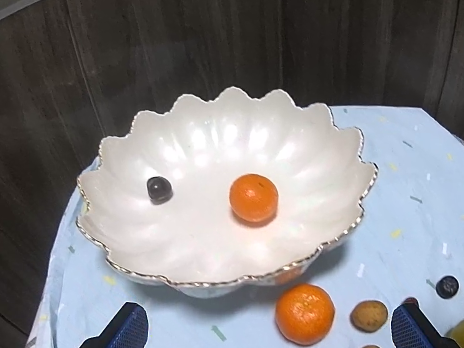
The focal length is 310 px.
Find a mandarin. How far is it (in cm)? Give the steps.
Position in the image: (253, 198)
Opposite edges: (229, 200), (278, 200)
Span in the image = 278 - 229 = 49 px
Actual span ≈ 4.5 cm
Depth = focal length × actual span / span in the image = 310 × 4.5 / 49 = 28.5 cm
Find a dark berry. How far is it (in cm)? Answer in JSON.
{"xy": [159, 189], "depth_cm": 31.1}
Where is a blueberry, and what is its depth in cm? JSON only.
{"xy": [447, 287], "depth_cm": 23.4}
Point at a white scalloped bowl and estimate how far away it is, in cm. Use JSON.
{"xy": [153, 224], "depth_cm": 30.2}
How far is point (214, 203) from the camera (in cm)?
32.0
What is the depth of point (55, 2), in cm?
27.4
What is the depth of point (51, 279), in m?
0.255
